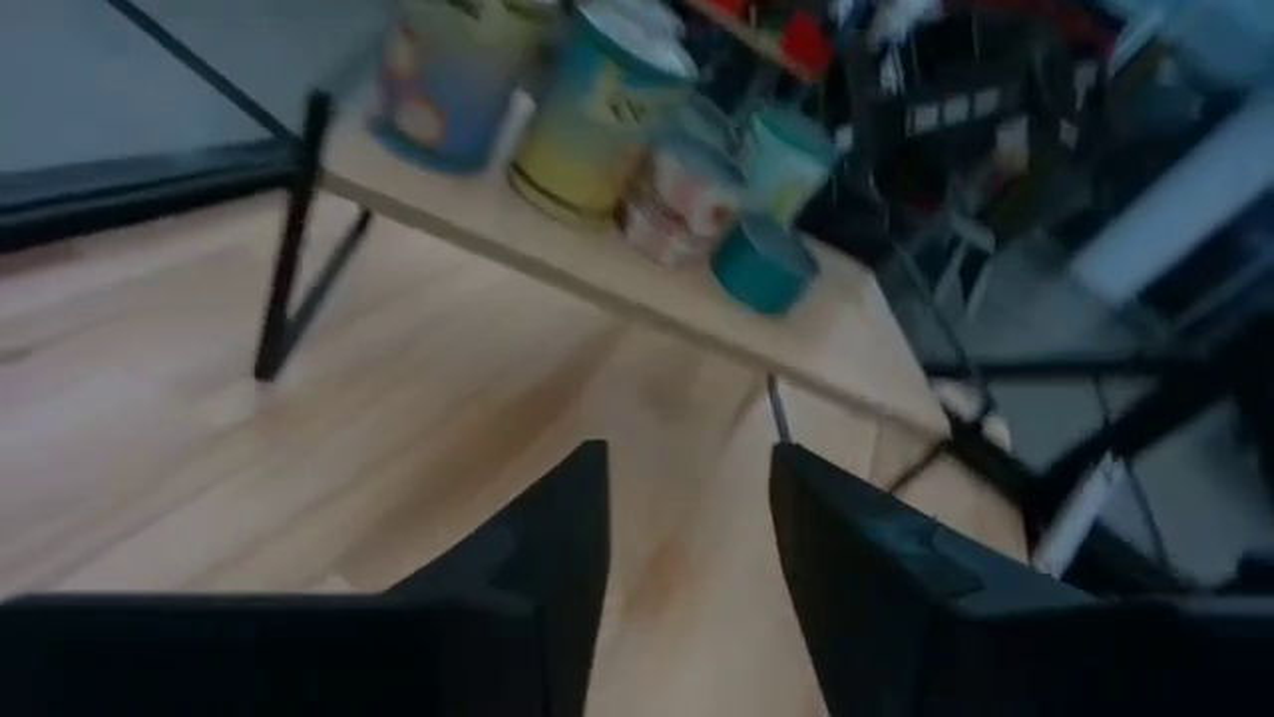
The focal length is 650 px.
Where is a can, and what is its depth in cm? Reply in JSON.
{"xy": [622, 88], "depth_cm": 31.0}
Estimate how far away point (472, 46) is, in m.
0.292
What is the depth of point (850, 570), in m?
0.077
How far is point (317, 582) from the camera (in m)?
0.307
